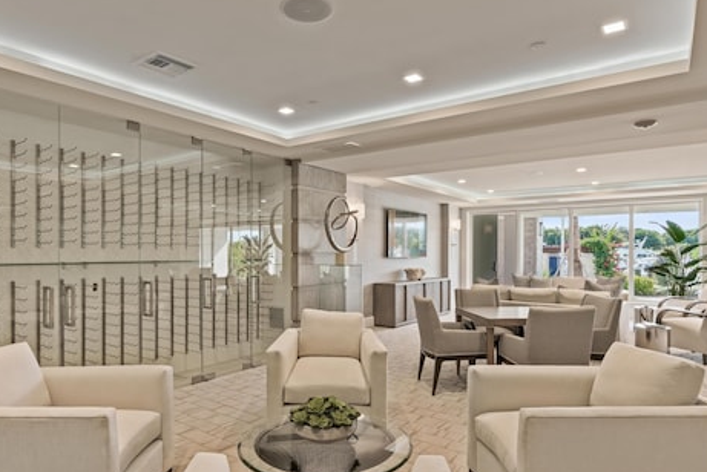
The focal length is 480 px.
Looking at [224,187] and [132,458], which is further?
[224,187]

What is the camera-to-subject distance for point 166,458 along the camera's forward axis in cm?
266

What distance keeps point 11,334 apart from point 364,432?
3.08 meters

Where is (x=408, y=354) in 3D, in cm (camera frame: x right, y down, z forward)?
(70, 154, 619)

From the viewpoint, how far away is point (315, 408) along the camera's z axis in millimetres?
2388

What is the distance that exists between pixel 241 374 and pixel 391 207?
16.1ft

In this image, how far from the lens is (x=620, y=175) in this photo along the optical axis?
27.6 feet

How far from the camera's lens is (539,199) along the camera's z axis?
10595 mm

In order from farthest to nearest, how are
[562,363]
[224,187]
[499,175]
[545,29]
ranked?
[499,175] > [224,187] > [562,363] > [545,29]

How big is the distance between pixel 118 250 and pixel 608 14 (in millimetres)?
4283

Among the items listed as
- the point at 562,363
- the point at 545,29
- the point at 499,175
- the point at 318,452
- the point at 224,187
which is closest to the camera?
the point at 318,452

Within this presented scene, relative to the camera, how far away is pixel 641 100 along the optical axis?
3.87 m

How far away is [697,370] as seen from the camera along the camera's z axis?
7.04 ft

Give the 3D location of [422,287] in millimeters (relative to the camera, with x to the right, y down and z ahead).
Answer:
(1323, 1005, 9349)

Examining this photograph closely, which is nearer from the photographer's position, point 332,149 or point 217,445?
point 217,445

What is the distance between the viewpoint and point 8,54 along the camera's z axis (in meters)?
3.21

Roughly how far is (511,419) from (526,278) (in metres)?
6.80

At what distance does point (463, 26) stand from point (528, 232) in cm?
935

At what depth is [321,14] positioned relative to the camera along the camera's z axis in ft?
9.57

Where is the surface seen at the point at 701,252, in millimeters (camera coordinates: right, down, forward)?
(6705, 327, 9575)

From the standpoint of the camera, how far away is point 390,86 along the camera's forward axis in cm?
413

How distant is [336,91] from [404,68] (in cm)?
75
